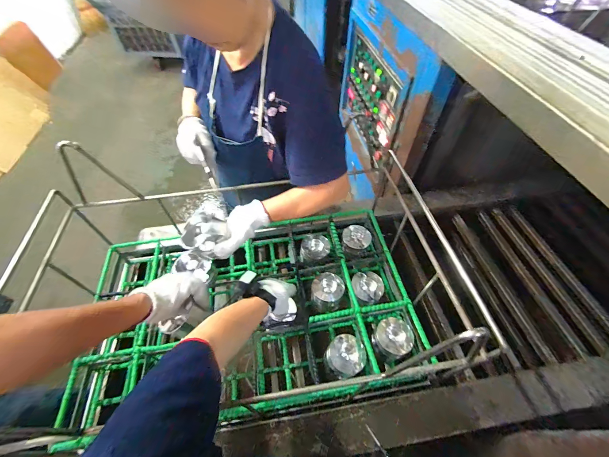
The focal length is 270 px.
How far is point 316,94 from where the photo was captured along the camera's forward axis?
1.868 feet

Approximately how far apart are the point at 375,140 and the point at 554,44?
0.670 m

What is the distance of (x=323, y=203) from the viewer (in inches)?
26.03

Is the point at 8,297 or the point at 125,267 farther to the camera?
the point at 125,267

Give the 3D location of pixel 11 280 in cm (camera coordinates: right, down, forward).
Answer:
(-54.4, 9.6, 49.9)

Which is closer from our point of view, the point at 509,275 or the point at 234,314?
the point at 234,314

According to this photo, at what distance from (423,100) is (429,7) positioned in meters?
0.209

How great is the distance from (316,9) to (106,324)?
221.5cm

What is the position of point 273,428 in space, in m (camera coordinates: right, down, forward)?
(-0.067, 0.433, 0.587)

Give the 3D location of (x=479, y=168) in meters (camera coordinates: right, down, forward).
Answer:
(0.636, -0.219, 0.983)

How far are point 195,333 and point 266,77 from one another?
504mm

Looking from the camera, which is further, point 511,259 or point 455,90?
point 511,259

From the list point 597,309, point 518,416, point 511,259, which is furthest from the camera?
point 511,259

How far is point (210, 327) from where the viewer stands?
44.6cm

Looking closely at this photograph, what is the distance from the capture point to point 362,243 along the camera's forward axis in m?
0.837

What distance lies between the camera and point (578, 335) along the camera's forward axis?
0.734m

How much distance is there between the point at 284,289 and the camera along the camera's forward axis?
2.049 ft

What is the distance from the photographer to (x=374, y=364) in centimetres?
60.5

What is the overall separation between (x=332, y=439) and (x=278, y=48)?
81.3cm

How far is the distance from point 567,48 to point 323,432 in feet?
2.782

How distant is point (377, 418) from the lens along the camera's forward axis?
0.593m

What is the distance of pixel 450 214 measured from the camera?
1020 millimetres

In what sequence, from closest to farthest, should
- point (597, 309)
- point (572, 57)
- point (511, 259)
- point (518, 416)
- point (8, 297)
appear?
point (572, 57), point (8, 297), point (518, 416), point (597, 309), point (511, 259)
